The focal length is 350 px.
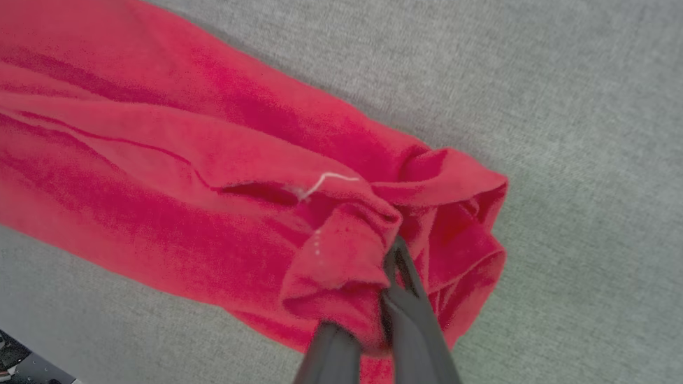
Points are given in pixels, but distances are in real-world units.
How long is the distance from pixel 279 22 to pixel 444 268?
0.125m

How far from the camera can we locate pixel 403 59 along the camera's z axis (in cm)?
14.5

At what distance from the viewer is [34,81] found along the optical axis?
0.172 m

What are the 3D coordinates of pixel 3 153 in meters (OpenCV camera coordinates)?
(-0.170, -0.019, 0.182)

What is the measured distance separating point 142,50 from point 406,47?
0.117 m

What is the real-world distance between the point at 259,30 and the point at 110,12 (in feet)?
0.234

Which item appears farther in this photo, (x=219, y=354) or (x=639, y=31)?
(x=219, y=354)

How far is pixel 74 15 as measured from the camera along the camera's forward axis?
0.171m

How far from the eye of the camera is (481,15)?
0.463ft

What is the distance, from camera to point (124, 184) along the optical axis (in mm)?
168

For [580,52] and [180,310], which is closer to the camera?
[580,52]

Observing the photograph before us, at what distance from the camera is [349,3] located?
151 millimetres

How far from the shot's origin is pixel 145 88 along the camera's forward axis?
0.538ft

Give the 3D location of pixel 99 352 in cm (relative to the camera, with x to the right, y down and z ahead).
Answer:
(-12.8, 8.5, 18.6)

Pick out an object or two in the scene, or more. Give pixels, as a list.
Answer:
- gathered red hem (342, 248)

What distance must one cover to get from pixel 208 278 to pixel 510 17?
0.171 m

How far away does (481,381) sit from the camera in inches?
5.44
